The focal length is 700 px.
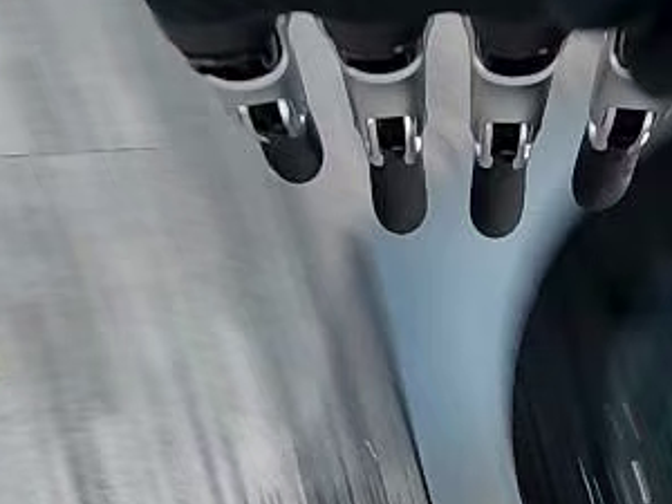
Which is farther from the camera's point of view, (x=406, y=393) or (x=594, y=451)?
(x=406, y=393)

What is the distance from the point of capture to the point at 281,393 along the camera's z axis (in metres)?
0.61

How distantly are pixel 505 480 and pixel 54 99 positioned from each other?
1.442 feet

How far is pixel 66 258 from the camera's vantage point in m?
0.57

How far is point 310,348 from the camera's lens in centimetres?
62.7

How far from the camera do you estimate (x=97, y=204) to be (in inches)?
22.92

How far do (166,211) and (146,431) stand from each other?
6.81 inches

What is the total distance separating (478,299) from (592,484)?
161mm

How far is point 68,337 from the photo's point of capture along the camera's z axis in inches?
21.99

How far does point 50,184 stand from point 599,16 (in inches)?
21.76

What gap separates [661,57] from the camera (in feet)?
0.22

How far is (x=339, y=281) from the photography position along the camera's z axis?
25.61 inches

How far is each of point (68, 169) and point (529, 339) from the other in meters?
0.36

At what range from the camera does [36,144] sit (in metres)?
0.57

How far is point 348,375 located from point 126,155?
25.2 centimetres

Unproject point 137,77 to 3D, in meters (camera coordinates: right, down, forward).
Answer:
(-0.149, -0.133, 0.609)

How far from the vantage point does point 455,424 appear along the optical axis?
0.56 meters

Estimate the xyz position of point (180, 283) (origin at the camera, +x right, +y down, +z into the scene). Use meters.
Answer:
(-0.120, 0.027, 0.594)

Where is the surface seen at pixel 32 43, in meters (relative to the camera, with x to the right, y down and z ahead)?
(-0.213, -0.147, 0.584)
